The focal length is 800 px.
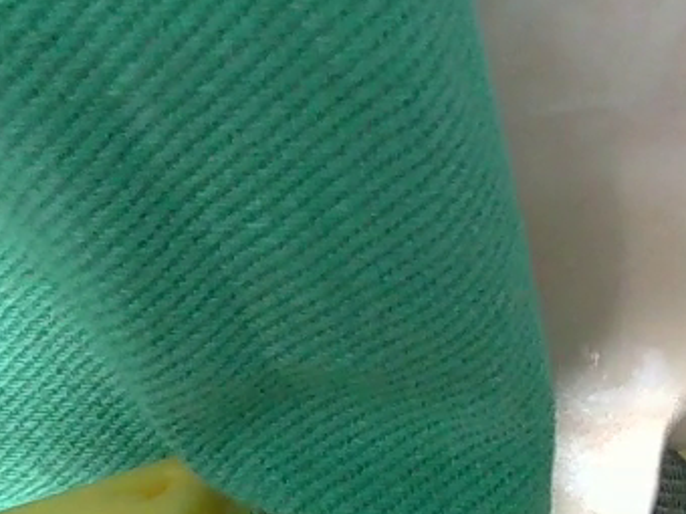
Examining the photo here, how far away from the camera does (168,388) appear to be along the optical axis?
0.253 ft

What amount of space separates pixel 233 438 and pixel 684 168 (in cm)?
4.9

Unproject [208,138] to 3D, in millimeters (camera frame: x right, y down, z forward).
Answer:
(-11, -10, 66)

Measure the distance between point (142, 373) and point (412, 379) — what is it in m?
0.025

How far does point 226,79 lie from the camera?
0.064m

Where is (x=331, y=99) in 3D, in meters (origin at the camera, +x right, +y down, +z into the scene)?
(-0.001, -0.013, 0.064)

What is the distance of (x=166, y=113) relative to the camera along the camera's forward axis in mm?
66

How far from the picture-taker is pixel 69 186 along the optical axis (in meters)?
0.071

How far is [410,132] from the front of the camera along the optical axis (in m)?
0.065

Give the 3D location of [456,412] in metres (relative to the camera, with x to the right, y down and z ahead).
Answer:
(0.011, 0.014, 0.074)

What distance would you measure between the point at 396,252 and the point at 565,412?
0.114 ft

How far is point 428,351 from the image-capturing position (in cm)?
7.2

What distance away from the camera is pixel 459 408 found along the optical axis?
0.242 feet

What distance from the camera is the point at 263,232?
68 millimetres

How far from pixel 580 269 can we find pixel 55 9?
0.054 meters

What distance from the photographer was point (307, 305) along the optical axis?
0.071m

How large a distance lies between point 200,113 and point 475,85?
0.023 m
